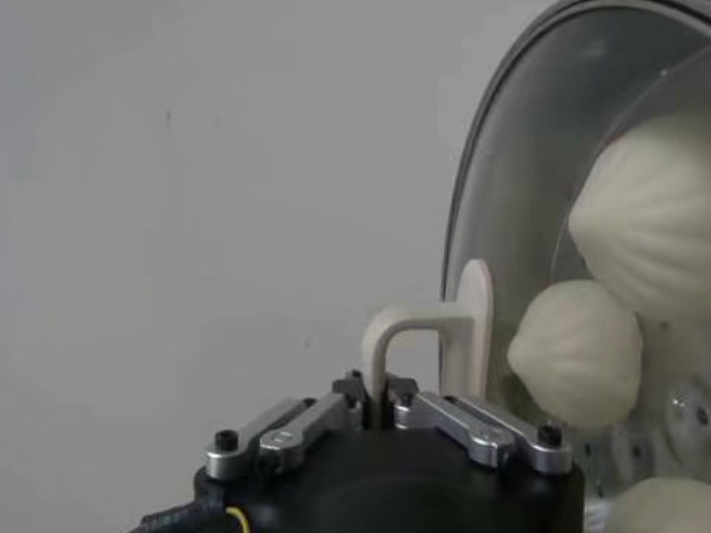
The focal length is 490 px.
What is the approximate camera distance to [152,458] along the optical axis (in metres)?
0.502

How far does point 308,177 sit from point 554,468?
1.231ft

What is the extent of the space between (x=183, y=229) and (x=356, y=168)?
181mm

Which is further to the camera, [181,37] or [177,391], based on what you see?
[177,391]

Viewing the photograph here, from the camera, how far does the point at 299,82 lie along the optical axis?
1.533 ft

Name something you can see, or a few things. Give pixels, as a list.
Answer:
- clear glass lid (521, 125)

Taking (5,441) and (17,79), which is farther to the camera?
(5,441)

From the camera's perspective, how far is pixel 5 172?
1.511 ft

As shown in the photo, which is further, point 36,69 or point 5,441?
point 5,441

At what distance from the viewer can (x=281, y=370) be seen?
50.0cm

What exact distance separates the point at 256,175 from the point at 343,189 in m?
0.087

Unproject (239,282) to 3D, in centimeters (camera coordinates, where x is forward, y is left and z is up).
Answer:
(48.7, 11.6, -1.6)

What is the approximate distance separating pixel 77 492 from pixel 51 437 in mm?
65

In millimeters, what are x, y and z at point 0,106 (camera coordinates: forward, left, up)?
(453, 337, 152)

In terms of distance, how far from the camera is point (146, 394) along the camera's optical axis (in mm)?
494

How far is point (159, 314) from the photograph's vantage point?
1.593 ft

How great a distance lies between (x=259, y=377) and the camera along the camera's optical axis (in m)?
0.499

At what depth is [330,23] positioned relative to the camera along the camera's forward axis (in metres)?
0.463
